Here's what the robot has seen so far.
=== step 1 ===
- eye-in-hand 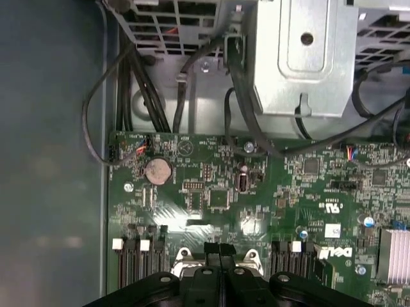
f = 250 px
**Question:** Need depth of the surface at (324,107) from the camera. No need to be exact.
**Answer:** The surface at (324,107) sits about 12 cm away.

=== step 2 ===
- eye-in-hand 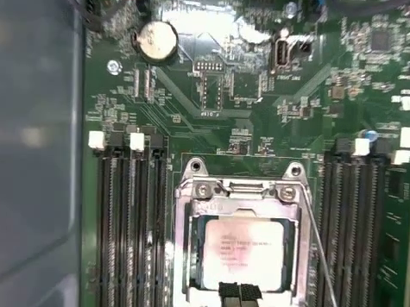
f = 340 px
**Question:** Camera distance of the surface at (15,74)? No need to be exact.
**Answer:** The surface at (15,74) sits about 13 cm away.

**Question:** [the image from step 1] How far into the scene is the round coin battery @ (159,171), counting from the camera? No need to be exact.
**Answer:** 20 cm, roughly.

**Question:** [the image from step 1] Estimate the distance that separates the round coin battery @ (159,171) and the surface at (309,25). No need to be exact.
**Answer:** 14 cm

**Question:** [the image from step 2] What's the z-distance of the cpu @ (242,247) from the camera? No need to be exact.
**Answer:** That's 19 cm.

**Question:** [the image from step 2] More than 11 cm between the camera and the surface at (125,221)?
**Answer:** yes

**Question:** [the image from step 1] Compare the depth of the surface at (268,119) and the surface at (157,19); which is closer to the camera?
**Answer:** The surface at (157,19), it seems.

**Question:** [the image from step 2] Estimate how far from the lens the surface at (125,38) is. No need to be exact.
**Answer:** It's roughly 19 cm from the lens.

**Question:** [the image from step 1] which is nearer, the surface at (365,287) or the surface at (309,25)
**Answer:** The surface at (309,25) is nearer.

